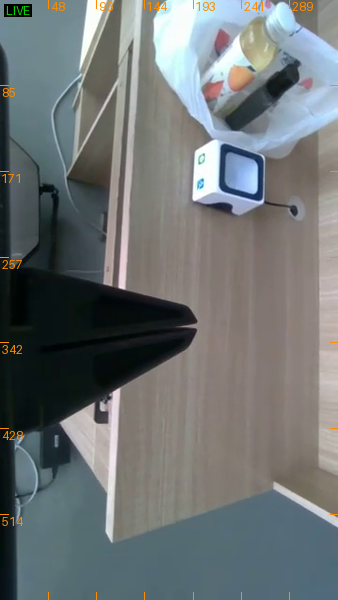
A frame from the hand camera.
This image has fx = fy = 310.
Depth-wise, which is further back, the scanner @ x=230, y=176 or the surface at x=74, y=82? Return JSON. {"value": "surface at x=74, y=82"}
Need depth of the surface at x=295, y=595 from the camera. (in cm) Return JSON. {"value_cm": 161.0}
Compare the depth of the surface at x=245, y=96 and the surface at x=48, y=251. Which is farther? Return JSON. {"value": "surface at x=48, y=251"}
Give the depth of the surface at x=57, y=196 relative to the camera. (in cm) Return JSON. {"value_cm": 109.9}
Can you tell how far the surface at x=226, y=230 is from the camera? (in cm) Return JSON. {"value_cm": 57.0}
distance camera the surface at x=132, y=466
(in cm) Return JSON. {"value_cm": 44.8}
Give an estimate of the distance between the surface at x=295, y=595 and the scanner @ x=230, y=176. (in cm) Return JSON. {"value_cm": 216.4}
